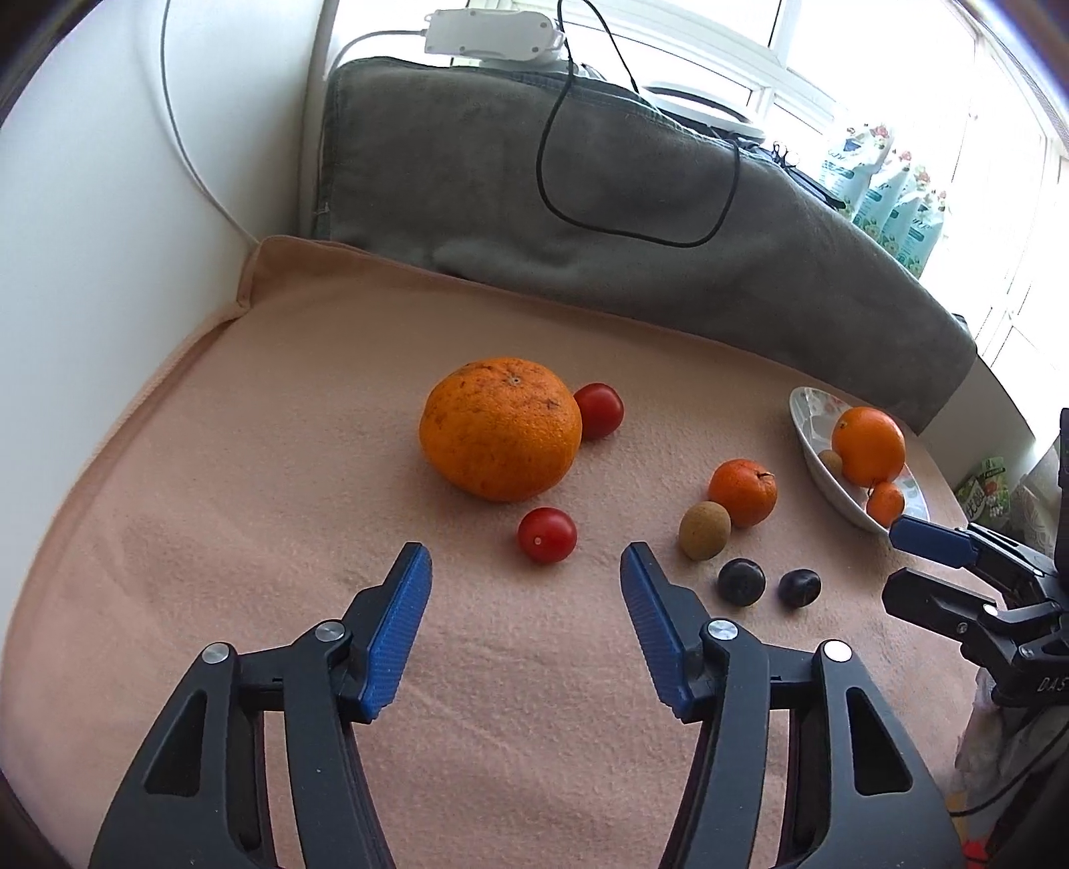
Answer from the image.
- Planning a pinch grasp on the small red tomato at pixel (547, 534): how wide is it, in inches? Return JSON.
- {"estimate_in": 1.0}
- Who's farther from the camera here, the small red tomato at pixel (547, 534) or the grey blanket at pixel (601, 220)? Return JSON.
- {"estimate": "grey blanket"}
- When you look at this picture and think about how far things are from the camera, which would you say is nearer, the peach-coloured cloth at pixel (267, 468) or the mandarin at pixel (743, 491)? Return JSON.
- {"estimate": "peach-coloured cloth"}
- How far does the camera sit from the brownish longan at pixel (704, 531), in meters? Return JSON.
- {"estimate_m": 0.177}
